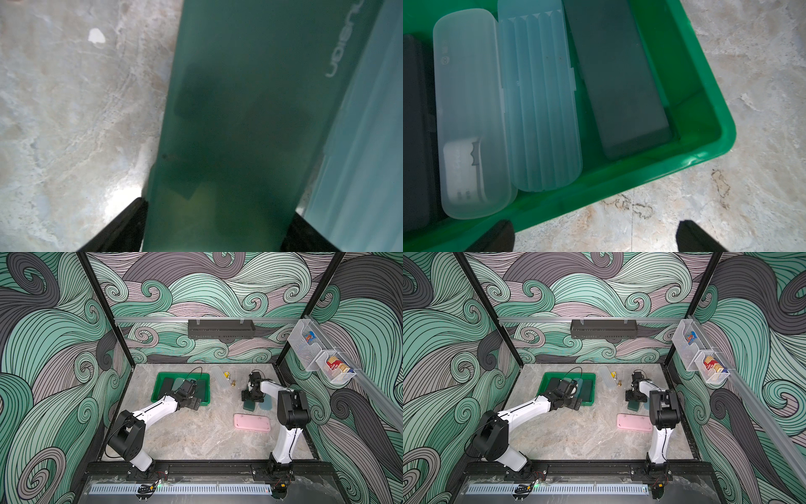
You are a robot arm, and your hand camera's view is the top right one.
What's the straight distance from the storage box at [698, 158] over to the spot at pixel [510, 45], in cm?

Approx. 21.4 cm.

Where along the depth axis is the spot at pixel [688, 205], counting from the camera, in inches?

Approx. 7.6 in.

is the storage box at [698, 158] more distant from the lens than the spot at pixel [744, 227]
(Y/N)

N.

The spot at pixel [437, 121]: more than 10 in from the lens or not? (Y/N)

N.

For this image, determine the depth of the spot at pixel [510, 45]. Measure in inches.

Approx. 7.5 in.

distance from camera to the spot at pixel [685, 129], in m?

Approx. 0.185 m.

